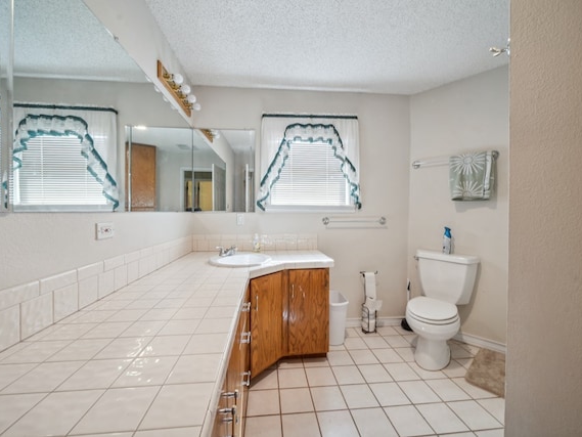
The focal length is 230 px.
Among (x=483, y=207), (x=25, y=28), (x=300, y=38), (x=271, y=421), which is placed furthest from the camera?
(x=483, y=207)

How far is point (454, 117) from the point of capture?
216 centimetres

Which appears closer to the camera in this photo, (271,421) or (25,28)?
(25,28)

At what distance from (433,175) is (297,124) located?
1.39 metres

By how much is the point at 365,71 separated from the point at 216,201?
1.72 m

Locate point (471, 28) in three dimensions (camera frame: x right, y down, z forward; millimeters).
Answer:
(1181, -1252, 1561)

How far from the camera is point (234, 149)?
2.19m

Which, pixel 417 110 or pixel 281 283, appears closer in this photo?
pixel 281 283

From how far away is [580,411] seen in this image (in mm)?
592

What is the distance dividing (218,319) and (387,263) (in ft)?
6.68

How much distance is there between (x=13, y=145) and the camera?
0.61 m

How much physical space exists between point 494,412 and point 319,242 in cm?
157

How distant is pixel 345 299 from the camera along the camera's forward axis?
2.24 meters

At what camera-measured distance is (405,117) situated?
7.83ft

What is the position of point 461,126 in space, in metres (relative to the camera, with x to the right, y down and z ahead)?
(1.53, -0.83, 2.13)

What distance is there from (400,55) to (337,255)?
173cm

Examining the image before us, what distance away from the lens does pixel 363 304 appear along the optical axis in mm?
2326

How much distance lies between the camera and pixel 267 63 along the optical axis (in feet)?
6.09

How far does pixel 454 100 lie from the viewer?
7.10 ft

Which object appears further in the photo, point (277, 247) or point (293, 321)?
point (277, 247)

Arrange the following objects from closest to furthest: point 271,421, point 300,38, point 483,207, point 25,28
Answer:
point 25,28 → point 271,421 → point 300,38 → point 483,207

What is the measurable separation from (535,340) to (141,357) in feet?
3.44

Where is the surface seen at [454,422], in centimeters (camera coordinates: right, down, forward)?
(92, 115, 134)
